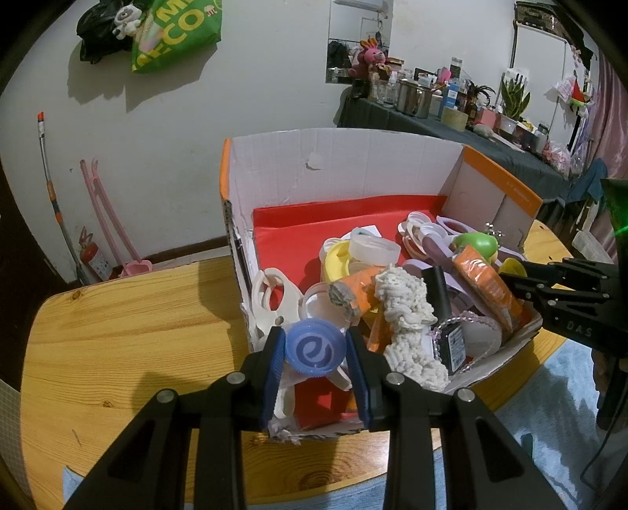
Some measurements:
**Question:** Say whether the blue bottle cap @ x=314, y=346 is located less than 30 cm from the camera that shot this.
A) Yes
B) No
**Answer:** A

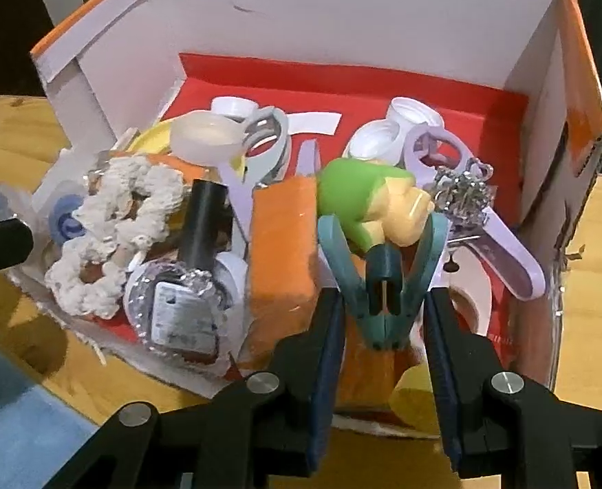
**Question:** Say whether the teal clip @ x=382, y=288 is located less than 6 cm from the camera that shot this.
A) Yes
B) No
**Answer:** B

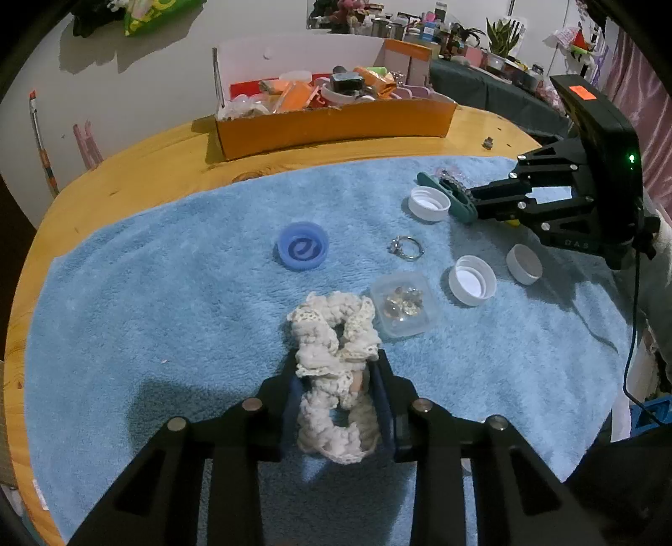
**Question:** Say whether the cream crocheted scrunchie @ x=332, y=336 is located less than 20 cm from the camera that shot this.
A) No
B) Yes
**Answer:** B

